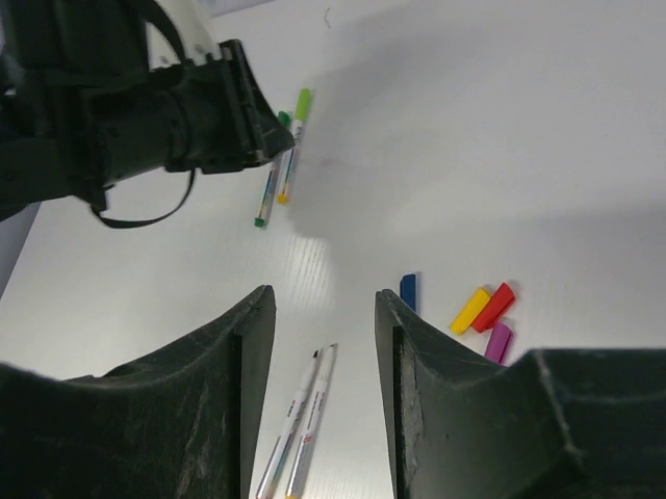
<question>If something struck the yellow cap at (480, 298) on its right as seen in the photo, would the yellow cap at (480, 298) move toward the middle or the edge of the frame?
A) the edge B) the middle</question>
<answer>B)</answer>
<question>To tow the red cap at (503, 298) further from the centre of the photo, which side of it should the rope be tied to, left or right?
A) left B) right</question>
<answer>B)</answer>
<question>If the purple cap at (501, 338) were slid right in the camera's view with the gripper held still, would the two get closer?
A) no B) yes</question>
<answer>A)</answer>
